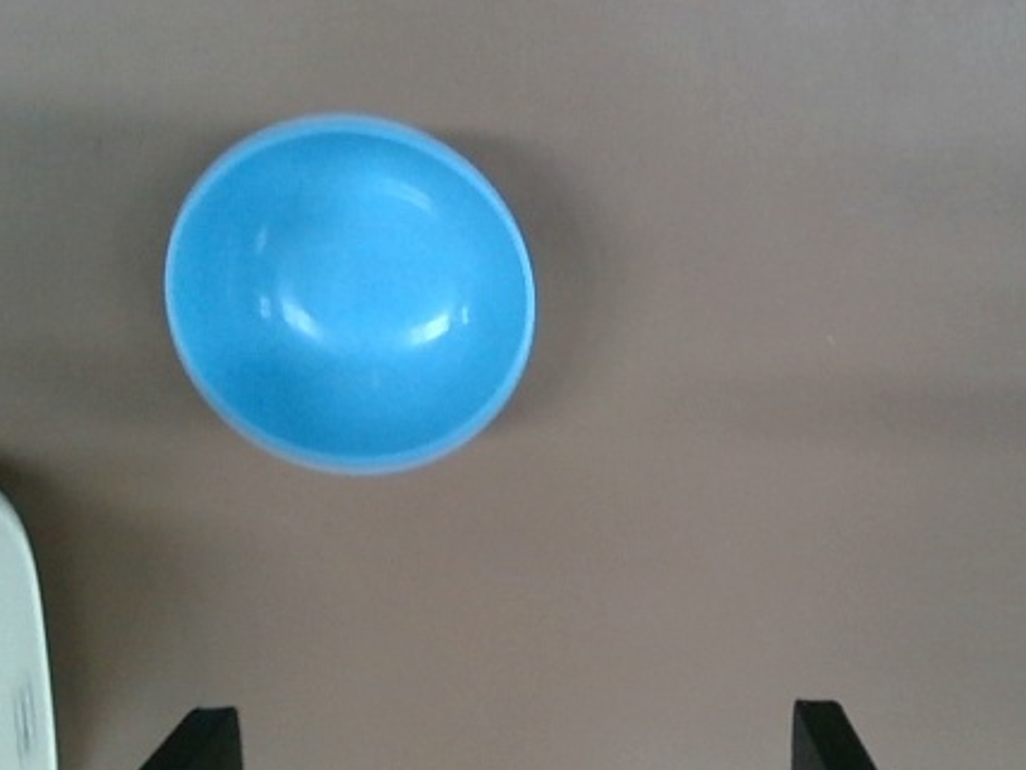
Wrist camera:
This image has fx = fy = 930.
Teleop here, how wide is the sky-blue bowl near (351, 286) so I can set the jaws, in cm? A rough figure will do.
13cm
